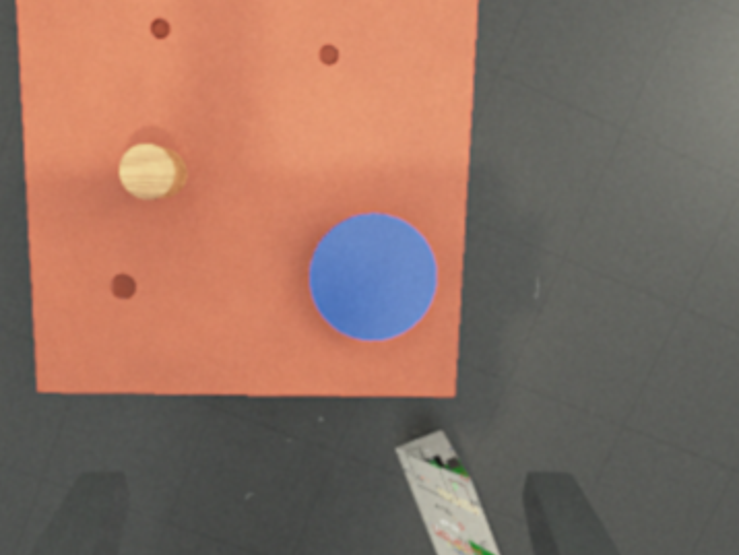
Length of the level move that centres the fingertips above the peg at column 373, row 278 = 0.028 meters
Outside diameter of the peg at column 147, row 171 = 0.019 meters
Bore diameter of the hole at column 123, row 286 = 0.011 meters
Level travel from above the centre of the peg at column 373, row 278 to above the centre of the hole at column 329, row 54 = 0.088 meters
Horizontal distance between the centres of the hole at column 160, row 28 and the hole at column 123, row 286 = 0.101 meters
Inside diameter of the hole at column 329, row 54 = 0.008 meters
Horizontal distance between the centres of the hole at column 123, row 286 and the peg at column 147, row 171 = 0.049 meters
